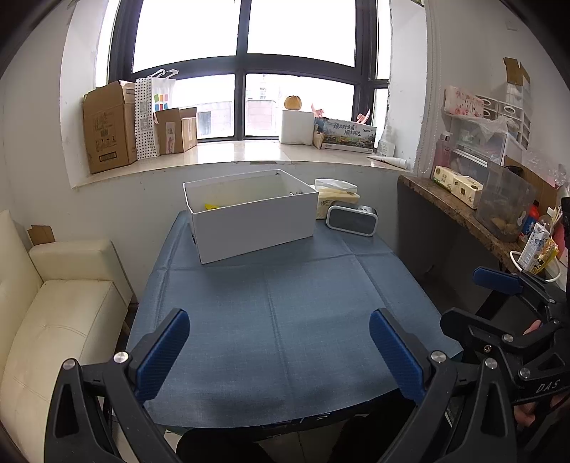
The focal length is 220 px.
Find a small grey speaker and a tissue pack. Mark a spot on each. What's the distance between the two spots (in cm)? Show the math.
Small grey speaker: at (351, 219), depth ≈ 55.7 cm
Tissue pack: at (335, 196), depth ≈ 59.4 cm
Offset in the image plane ≈ 7.7 cm
Depth offset = 59.4 - 55.7 = 3.7 cm
Distance = √(offset in the image plane² + depth offset²) = √(7.7² + 3.7²) = 8.5 cm
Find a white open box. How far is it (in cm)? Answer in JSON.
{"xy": [249, 217], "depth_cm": 43.6}
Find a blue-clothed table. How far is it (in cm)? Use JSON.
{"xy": [285, 321], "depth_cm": 34.2}
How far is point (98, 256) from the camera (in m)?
0.649
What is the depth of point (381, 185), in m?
0.807
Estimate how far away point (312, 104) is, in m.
1.008
